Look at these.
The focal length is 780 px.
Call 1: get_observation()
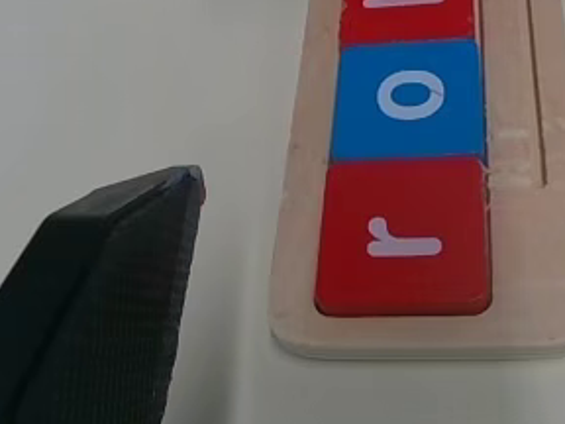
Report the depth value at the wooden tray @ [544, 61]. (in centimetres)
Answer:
14.6 cm from the camera.
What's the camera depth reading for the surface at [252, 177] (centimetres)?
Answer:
About 15.6 cm from the camera.
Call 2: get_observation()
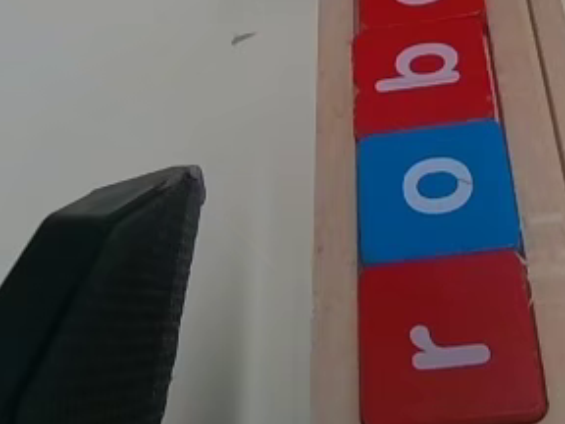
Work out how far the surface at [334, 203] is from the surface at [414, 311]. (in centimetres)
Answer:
Somewhere around 2.9 cm.
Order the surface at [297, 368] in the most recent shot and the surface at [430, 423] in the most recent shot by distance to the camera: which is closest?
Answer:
That would be the surface at [430, 423] in the most recent shot.
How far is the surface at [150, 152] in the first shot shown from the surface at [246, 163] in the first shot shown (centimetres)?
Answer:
They're about 2.2 cm apart.
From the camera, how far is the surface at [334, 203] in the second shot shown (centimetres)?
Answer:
It's about 14.8 cm away.
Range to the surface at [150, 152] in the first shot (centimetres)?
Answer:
16.6 cm, roughly.
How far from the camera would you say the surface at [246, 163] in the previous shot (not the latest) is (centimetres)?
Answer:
Close to 15.8 cm.
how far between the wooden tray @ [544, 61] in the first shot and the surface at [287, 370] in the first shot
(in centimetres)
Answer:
About 7.7 cm.
